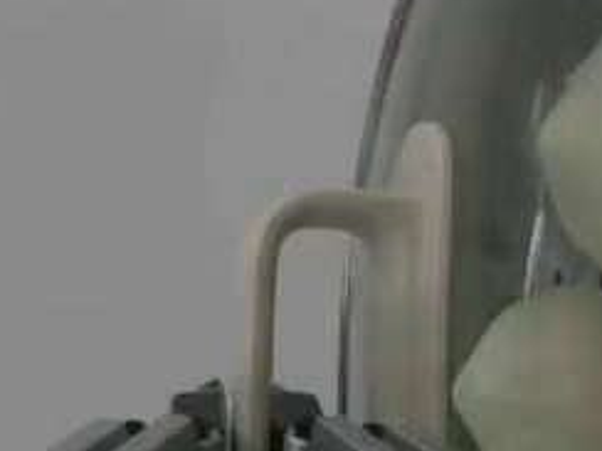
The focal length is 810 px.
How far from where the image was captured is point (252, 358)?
0.205 metres

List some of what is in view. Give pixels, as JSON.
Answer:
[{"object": "cream handle", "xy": [267, 324]}]

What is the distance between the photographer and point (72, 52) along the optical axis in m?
0.462

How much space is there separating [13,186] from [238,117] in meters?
0.137

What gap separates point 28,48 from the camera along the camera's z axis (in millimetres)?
456

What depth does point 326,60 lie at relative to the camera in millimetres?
491

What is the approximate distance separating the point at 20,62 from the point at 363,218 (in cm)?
30.5

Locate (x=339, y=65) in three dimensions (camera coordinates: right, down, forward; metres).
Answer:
(0.021, -0.097, 0.492)

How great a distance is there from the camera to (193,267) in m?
0.472

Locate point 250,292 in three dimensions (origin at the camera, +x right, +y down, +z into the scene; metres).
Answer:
(-0.013, 0.017, 0.205)

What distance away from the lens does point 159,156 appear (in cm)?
47.1

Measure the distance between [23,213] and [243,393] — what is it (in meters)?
0.291

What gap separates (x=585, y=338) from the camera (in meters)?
0.242

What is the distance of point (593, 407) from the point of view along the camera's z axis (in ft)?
0.795

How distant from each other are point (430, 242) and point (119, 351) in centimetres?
27.8
